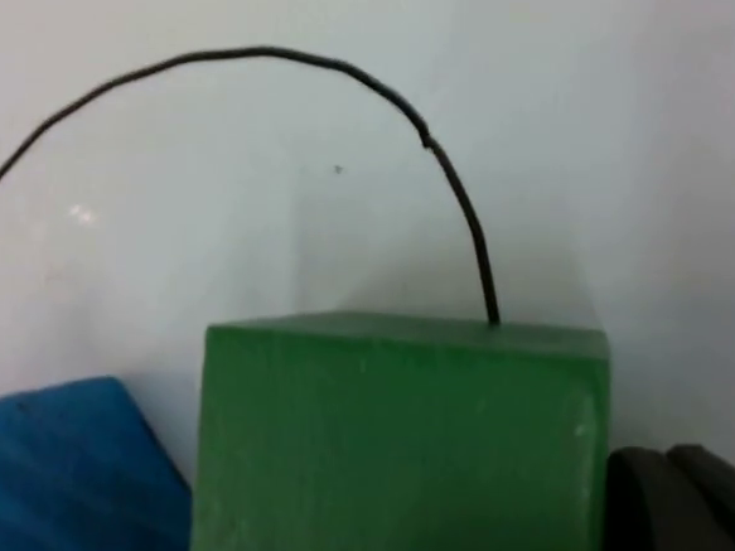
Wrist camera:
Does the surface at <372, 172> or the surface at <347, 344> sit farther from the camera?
the surface at <372, 172>
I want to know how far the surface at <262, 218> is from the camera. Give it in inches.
6.1 in
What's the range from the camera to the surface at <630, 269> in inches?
5.3 in
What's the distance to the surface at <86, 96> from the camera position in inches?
6.6 in
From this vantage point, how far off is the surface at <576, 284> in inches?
5.4 in
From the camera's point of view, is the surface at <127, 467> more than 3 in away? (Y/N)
Y
